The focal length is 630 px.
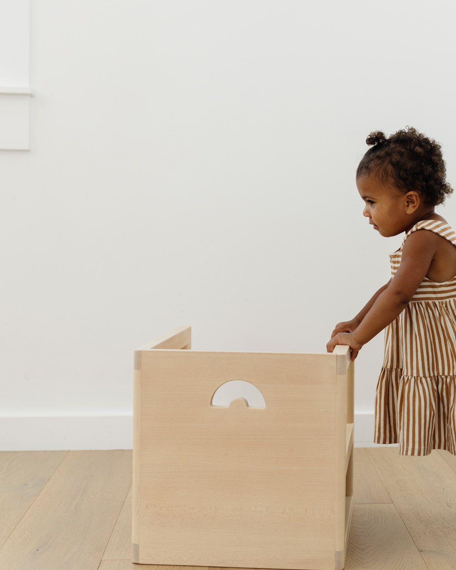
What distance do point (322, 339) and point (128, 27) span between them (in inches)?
31.0

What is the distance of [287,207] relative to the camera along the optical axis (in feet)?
4.45

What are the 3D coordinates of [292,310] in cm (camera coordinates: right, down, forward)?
(14, 5, 137)

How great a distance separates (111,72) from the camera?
132 cm

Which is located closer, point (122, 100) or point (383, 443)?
point (383, 443)

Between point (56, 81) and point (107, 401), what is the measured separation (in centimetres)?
69

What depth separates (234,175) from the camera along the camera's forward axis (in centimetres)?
135

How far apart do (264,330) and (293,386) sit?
21.6 inches

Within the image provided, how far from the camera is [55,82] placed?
4.32ft

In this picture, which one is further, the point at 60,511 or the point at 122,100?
the point at 122,100

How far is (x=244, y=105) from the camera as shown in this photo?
52.7 inches

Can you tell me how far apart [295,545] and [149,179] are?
2.63ft

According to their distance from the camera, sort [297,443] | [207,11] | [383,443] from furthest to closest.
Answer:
1. [207,11]
2. [383,443]
3. [297,443]

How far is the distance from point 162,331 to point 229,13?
69cm

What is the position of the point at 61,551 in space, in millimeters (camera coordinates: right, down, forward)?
(-229, 366, 882)

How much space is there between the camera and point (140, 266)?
53.4 inches

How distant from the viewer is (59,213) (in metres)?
1.34

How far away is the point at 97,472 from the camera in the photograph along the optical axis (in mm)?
1212

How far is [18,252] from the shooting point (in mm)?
1340

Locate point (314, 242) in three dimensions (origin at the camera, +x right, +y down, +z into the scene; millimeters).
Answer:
(186, -92, 1366)

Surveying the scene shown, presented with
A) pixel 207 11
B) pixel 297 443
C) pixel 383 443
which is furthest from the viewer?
pixel 207 11

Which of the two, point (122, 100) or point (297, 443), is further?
point (122, 100)

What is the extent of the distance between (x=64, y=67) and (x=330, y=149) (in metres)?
0.59
